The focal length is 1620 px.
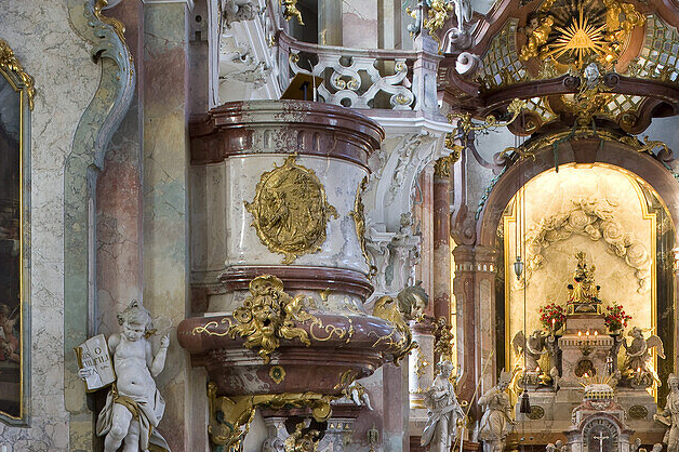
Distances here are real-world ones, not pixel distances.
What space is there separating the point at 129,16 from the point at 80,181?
124 centimetres

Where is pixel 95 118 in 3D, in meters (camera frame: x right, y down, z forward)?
(-1.56, -0.69, 10.31)

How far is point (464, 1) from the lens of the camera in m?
27.0

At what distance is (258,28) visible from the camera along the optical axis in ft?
55.3

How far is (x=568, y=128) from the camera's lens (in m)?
28.4

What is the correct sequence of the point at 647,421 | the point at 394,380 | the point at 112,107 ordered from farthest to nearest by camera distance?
the point at 647,421 → the point at 394,380 → the point at 112,107

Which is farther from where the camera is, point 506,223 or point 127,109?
point 506,223

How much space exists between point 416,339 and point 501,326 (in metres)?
4.11

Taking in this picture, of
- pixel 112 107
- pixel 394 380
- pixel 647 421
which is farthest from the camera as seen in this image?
pixel 647 421

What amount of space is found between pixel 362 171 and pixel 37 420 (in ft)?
9.48

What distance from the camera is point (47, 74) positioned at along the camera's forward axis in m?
10.4

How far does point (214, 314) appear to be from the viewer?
34.9 feet

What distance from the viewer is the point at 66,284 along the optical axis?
10211 millimetres

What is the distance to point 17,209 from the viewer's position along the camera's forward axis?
10.3 metres

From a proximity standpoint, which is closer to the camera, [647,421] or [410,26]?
[410,26]

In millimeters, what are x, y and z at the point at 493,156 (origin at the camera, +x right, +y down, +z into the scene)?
(2748, -1248, 29076)

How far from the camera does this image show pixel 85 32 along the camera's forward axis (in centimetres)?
1044

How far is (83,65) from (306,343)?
2.31 meters

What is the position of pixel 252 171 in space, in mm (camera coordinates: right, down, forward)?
(-580, -364, 10769)

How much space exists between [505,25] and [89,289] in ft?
59.6

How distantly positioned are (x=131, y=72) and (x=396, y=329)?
8.93ft

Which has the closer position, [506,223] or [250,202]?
[250,202]

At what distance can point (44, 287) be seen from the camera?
10.2 m
